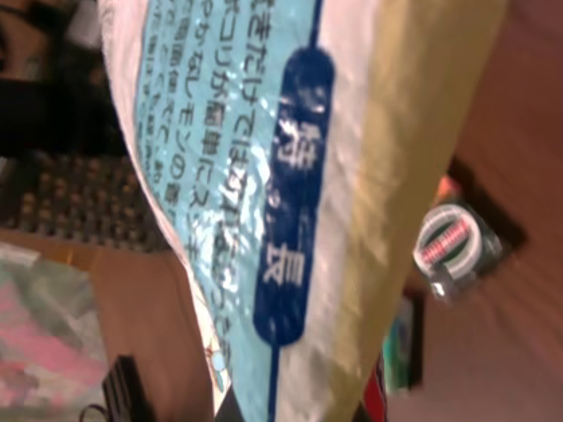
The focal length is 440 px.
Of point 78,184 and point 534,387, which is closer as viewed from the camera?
point 534,387

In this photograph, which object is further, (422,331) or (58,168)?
(58,168)

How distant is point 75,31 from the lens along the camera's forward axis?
1.151ft

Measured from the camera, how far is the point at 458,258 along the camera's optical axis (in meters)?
0.327

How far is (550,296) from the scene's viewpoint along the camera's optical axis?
29.5 cm

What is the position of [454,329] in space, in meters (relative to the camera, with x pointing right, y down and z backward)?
(0.133, 0.091, -0.334)

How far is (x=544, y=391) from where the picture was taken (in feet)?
0.911

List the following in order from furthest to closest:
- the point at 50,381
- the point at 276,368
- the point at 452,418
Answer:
1. the point at 50,381
2. the point at 452,418
3. the point at 276,368

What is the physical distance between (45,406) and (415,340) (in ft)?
3.613

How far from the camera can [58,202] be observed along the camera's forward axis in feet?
1.727

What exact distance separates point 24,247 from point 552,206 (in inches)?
37.78

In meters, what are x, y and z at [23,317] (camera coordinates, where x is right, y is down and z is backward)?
(-0.588, 0.243, -0.982)

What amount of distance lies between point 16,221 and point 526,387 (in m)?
0.539

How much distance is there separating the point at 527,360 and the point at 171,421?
43.9 centimetres

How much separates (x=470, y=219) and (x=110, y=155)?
0.289m

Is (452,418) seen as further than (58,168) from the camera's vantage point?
No

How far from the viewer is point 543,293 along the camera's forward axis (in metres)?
0.298

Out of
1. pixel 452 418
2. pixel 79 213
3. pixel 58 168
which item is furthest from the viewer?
pixel 79 213

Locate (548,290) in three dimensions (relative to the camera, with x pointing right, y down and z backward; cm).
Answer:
(18.2, 5.4, -29.6)

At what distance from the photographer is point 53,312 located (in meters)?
1.008

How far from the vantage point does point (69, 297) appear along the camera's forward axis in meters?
1.014

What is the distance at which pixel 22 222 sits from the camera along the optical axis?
1.706 ft

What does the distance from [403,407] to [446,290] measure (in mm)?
100
